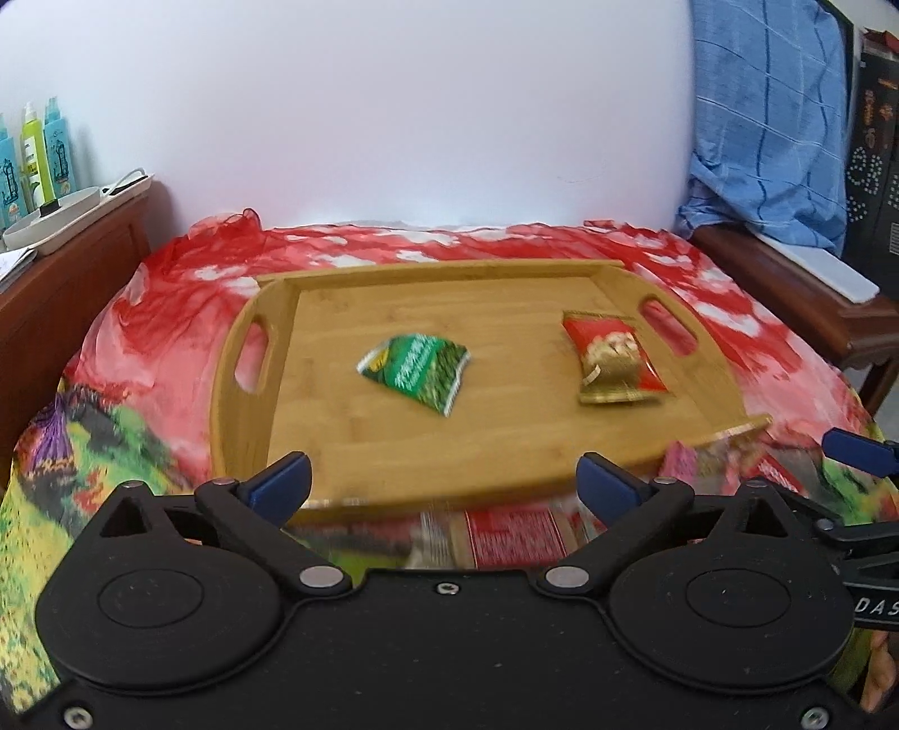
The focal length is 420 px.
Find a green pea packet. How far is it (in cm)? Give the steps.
Location: (416, 373)
Edges: (381, 345), (460, 385)
Span in the image = √((460 − 381)² + (385 − 345)²) = 89 px
Physical span ≈ 6.1 cm
Depth = focal length × physical span / span in the image = 420 × 6.1 / 89 = 28.8 cm
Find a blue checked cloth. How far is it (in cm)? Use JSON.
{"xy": [770, 124], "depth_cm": 51.1}
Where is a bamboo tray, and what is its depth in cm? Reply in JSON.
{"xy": [505, 314], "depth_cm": 35.4}
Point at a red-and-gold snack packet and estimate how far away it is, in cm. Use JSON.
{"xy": [615, 359], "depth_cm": 25.6}
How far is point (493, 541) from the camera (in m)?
0.187
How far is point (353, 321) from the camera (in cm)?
33.8
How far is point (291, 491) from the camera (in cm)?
11.5
